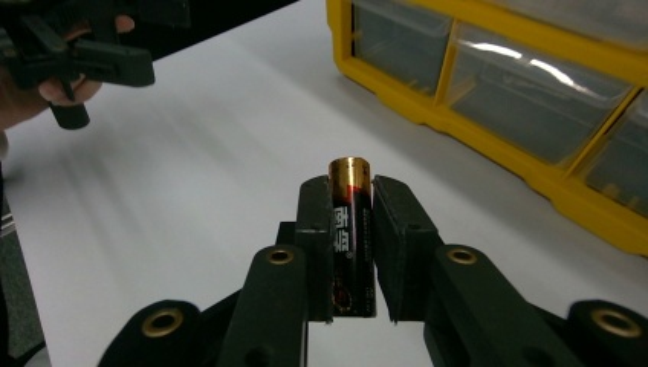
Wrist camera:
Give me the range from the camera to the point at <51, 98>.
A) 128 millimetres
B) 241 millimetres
B
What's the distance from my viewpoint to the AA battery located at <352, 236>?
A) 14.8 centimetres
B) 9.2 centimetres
B
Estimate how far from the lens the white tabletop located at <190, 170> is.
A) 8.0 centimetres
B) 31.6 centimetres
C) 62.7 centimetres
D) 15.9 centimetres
B
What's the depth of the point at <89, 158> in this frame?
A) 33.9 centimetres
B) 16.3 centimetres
A
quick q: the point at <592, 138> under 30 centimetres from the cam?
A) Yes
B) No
A
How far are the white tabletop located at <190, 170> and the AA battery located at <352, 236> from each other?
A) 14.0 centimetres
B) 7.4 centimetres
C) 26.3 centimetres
C
